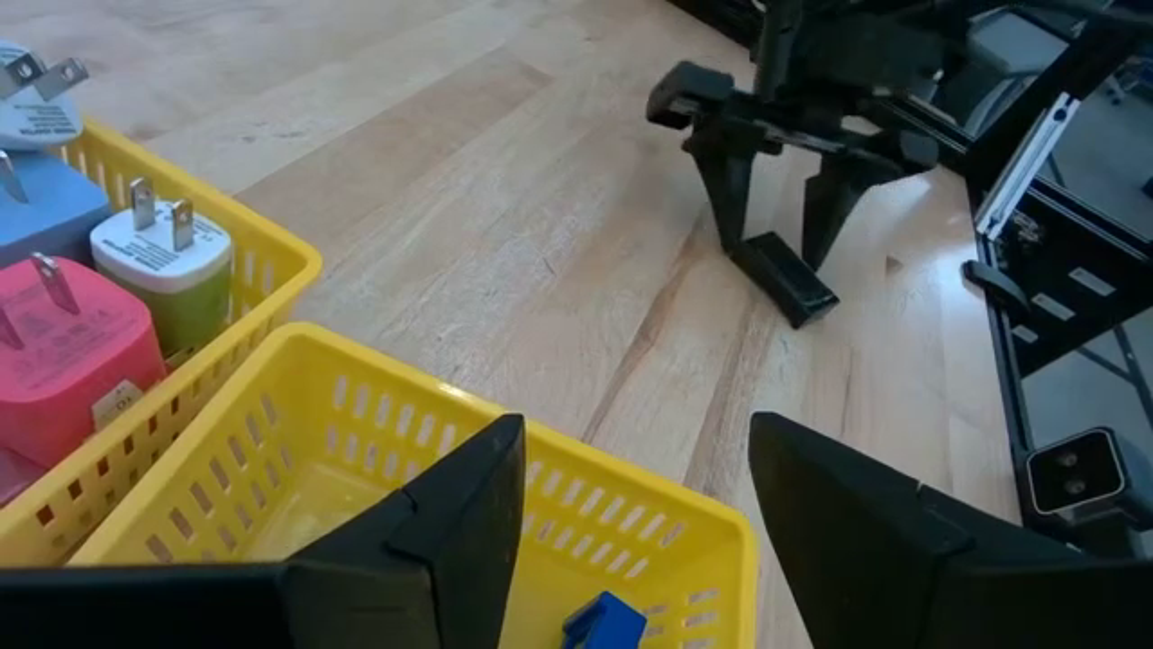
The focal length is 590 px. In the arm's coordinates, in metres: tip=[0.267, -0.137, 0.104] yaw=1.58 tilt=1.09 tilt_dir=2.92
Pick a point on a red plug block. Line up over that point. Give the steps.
Red plug block: at (81, 363)
Spot straight below the gripper: (466, 594)
Offset right in the picture ≈ -0.109 m
Offset up in the picture ≈ 0.022 m
Picture right, in the arm's axes = (cos(yaw), sin(yaw)) = (cos(1.58), sin(1.58)) = (-0.009, 1.000)
Picture up, in the arm's axes = (-sin(yaw), cos(yaw)) = (-1.000, -0.009)
Move = offset right · picture right + offset up · picture up = -0.109 · (-0.009, 1.000) + 0.022 · (-1.000, -0.009) = (-0.021, -0.109) m
Target = tip + move = (0.267, -0.137) + (-0.021, -0.109) = (0.246, -0.246) m
Length of the move = √((-0.021)² + (-0.109)²) = 0.111 m
Already lined up (within 0.02 m)? 0.111 ≥ 0.02, so no
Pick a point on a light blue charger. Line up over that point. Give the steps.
Light blue charger: at (49, 222)
Spot straight below the gripper: (466, 594)
Offset right in the picture ≈ -0.139 m
Offset up in the picture ≈ 0.068 m
Picture right, in the arm's axes = (cos(yaw), sin(yaw)) = (cos(1.58), sin(1.58)) = (-0.009, 1.000)
Picture up, in the arm's axes = (-sin(yaw), cos(yaw)) = (-1.000, -0.009)
Move = offset right · picture right + offset up · picture up = -0.139 · (-0.009, 1.000) + 0.068 · (-1.000, -0.009) = (-0.067, -0.140) m
Target = tip + move = (0.267, -0.137) + (-0.067, -0.140) = (0.200, -0.277) m
Length of the move = √((-0.067)² + (-0.140)²) = 0.155 m
Already lined up (within 0.02 m)? 0.155 ≥ 0.02, so no
